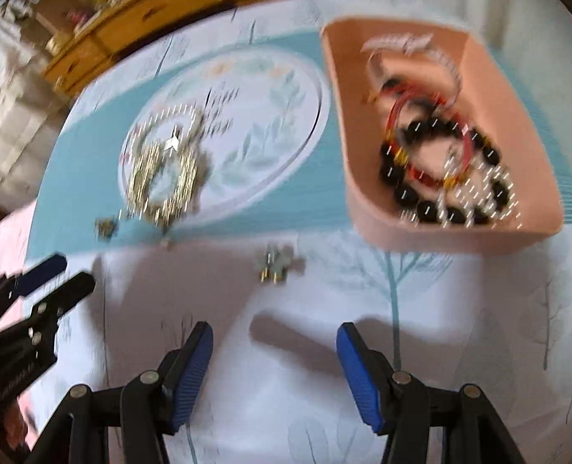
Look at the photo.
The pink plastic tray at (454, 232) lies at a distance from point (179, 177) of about 19 cm.
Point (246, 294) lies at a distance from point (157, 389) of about 9 cm.
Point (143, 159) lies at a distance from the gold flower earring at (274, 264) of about 17 cm.
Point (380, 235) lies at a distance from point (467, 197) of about 7 cm.
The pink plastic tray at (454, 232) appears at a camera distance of 10 cm.
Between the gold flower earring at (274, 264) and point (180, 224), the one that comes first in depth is the gold flower earring at (274, 264).
